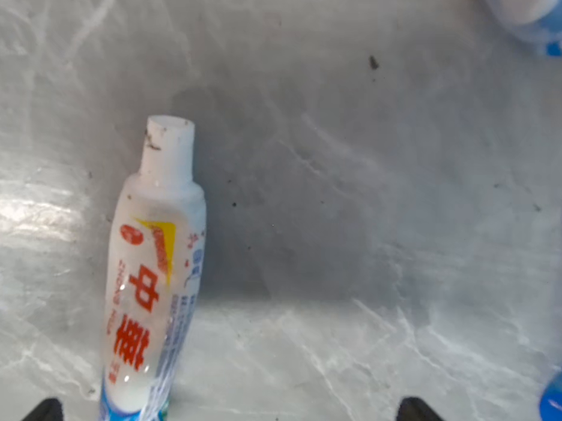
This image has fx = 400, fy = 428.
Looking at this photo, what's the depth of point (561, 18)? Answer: 0.093 m.
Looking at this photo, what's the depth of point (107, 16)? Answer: 0.085 m.
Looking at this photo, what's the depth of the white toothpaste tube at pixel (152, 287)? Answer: 0.098 m.
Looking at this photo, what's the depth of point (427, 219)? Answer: 0.122 m.
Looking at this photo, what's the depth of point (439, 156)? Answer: 0.115 m.
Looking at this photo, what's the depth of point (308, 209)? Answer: 0.113 m.
